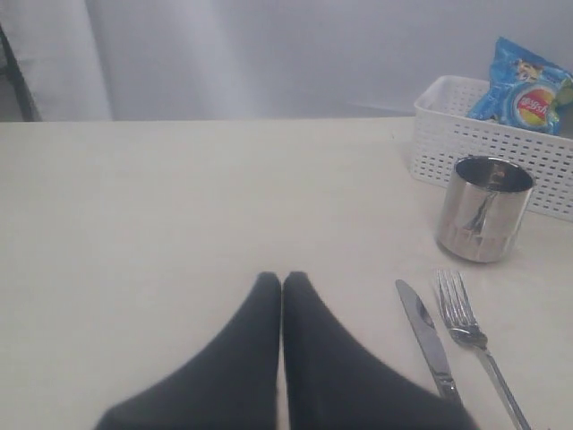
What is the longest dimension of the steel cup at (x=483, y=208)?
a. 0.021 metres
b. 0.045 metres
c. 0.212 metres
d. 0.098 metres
d
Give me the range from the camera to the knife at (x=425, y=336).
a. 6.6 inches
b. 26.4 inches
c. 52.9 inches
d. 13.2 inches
d
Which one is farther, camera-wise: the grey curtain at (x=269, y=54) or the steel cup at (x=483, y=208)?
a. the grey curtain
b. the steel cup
a
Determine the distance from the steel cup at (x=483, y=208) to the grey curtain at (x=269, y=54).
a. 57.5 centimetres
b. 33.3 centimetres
a
